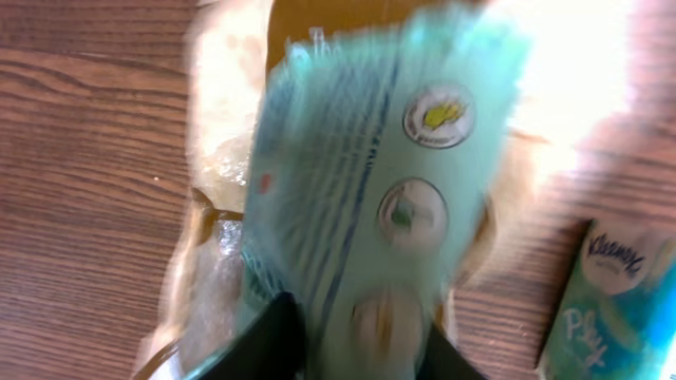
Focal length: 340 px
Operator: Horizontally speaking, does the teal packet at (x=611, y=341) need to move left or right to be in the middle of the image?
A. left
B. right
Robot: A
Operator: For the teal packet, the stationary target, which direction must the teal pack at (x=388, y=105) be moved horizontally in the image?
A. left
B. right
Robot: B
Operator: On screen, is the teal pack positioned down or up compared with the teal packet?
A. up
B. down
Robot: A
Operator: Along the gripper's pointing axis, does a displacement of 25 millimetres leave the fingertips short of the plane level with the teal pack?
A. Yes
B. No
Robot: A
